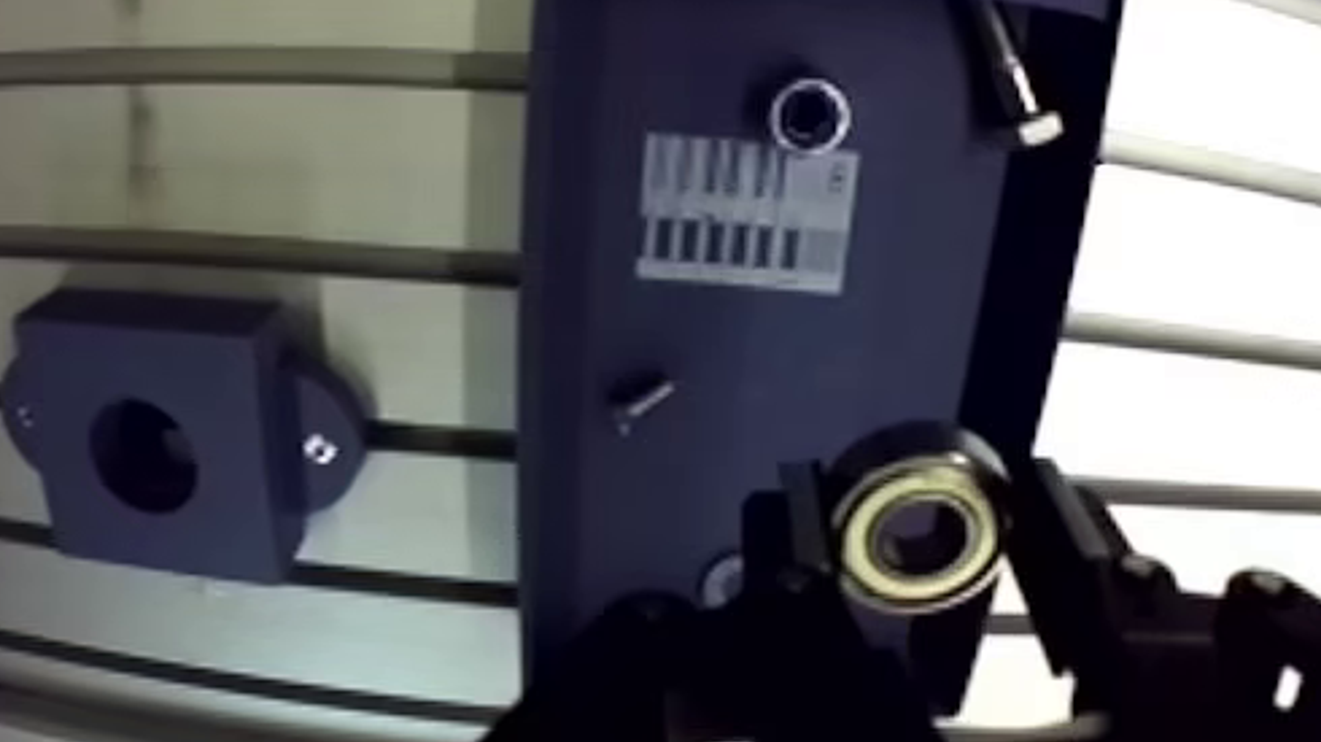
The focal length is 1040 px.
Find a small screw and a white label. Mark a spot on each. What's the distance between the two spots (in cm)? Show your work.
Small screw: at (648, 400), depth: about 25.8 cm
White label: at (734, 209), depth: about 24.4 cm
Gap in the image plane: about 5.0 cm
Depth gap = 25.8 - 24.4 = 1.4 cm
Straight-line distance = sqrt(gap in the image plane^2 + depth gap^2) = sqrt(5.0^2 + 1.4^2) = 5.2 cm
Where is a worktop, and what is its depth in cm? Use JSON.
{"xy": [1271, 422], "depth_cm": 28.6}
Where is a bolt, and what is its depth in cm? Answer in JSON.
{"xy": [1009, 79], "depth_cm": 22.2}
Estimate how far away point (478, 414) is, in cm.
27.1
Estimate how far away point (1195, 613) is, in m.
0.119
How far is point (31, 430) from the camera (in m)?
0.253
